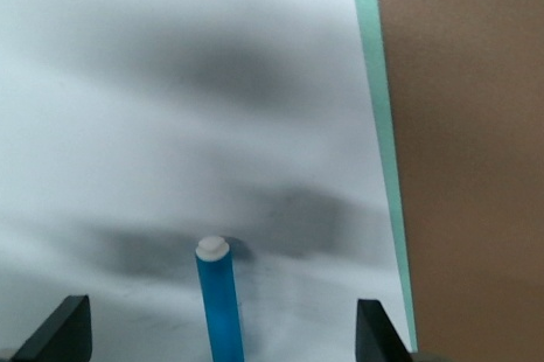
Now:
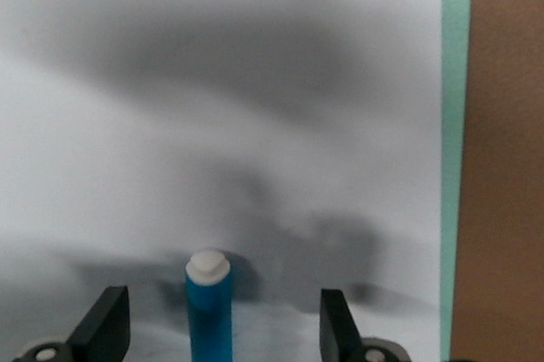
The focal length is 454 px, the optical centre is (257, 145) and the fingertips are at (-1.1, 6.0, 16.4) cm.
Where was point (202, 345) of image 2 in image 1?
[213, 312]
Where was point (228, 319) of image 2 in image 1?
[232, 285]
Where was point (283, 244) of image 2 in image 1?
[268, 219]
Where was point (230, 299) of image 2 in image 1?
[232, 270]
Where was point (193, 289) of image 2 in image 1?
[201, 263]
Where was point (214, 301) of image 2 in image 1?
[219, 271]
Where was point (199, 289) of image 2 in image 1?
[206, 263]
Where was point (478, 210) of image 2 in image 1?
[414, 183]
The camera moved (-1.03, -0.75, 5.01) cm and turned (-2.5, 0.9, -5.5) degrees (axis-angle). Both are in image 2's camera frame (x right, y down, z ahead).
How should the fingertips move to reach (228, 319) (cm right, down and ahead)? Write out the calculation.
In image 1: (232, 285)
Lens distortion: small
With the camera's turn undone = (232, 285) rotated by (2.5, -0.9, 5.5) degrees = (213, 260)
Disparity in y = 260 - 319 = -59 px
Pixels from centre = 260 - 145 = 115 px
Depth = (focal length × move down - pixels from centre × move ahead) / disparity = (454 × (-0.75) - 115 × 5.01) / (-59) = (-340.5 - 576.15) / (-59) = -916.65 / (-59) = 15.5 cm
Right of the camera = (x - centre x) × depth / focal length = (228 - 257) × 15.5 / 454 = -1.0 cm
Down from the camera = (y - centre y) × depth / focal length = (319 - 145) × 15.5 / 454 = 5.9 cm
From the fingertips = (right, down, depth) - fingertips = (-1.0, 5.9, 15.5) - (-1.1, 6.0, 16.4) = (0.1, -0.1, -0.9) cm
Between the fingers? yes
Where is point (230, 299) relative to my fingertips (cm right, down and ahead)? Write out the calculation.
In image 1: (232, 270)
Lens distortion: small
With the camera's turn undone = (232, 270) rotated by (2.5, -0.9, 5.5) degrees = (214, 246)
Disparity in y = 246 - 299 = -53 px
Pixels from centre = 246 - 145 = 101 px
Depth = (focal length × move down - pixels from centre × move ahead) / disparity = (454 × (-0.75) - 101 × 5.01) / (-53) = (-340.5 - 506.01) / (-53) = -846.51 / (-53) = 16.0 cm
Right of the camera = (x - centre x) × depth / focal length = (230 - 257) × 16.0 / 454 = -1.0 cm
Down from the camera = (y - centre y) × depth / focal length = (299 - 145) × 16.0 / 454 = 5.4 cm
From the fingertips = (right, down, depth) - fingertips = (-1.0, 5.4, 16.0) - (-1.1, 6.0, 16.4) = (0.1, -0.6, -0.4) cm
Between the fingers? yes
